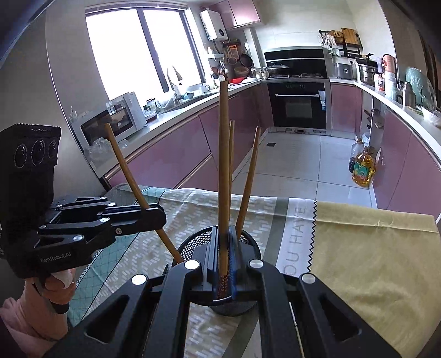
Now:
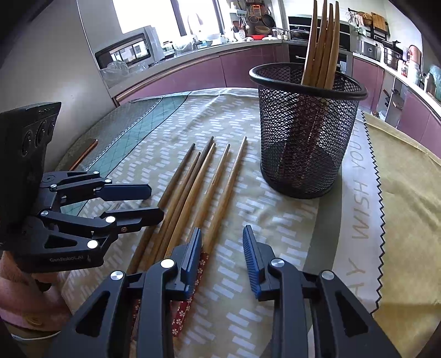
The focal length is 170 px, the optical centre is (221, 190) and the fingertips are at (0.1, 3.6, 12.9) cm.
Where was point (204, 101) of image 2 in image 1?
[172, 208]
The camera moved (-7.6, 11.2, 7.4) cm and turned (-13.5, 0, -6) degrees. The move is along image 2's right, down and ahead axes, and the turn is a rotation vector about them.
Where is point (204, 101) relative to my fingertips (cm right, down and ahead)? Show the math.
Same point in image 1: (172, 208)
Lens distortion: too large to triangulate
Estimated depth ≈ 29.1 cm
Right of the camera ≈ -3.4 cm
Down from the camera ≈ -17.1 cm
From the fingertips = (right, down, depth) − fingertips = (-3.4, -17.1, 29.1) − (0.1, 3.6, 12.9) = (-3.5, -20.7, 16.2) cm
Is that point where the fingertips would close? no
